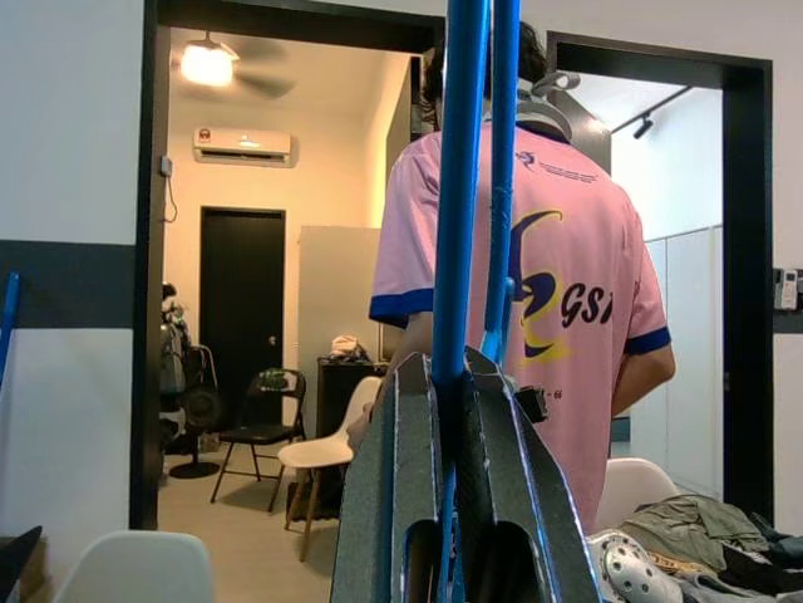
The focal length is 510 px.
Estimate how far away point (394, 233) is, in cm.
76.9
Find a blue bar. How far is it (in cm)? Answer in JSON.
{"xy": [503, 18], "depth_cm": 11.9}
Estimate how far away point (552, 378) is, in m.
0.773
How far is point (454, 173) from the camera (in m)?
0.079
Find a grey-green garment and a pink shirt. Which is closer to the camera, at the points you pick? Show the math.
Grey-green garment: at (684, 528), depth ≈ 95.7 cm
Pink shirt: at (586, 298), depth ≈ 80.1 cm
Depths: 80.1 < 95.7
Closer to the camera: pink shirt
